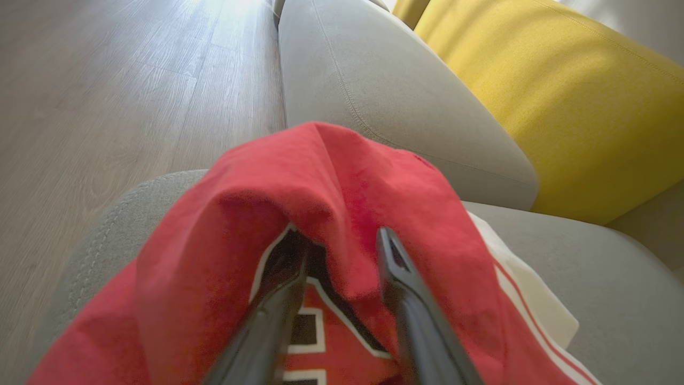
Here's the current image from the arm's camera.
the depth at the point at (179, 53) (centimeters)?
Roughly 95.6 cm.
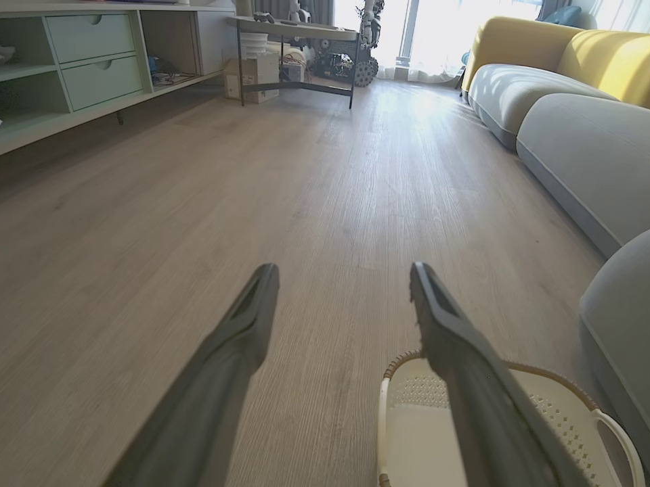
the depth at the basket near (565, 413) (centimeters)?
Roughly 44.8 cm.
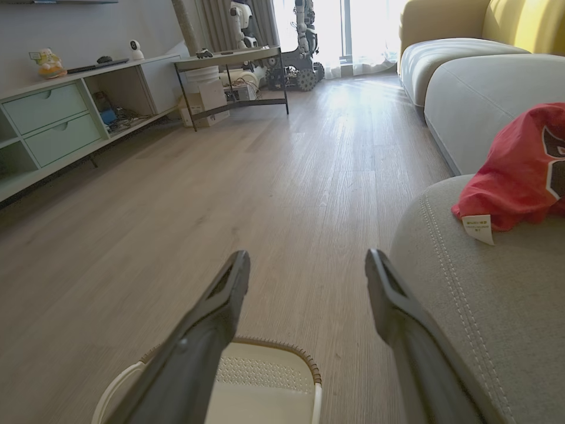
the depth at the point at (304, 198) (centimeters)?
Roughly 116.5 cm.
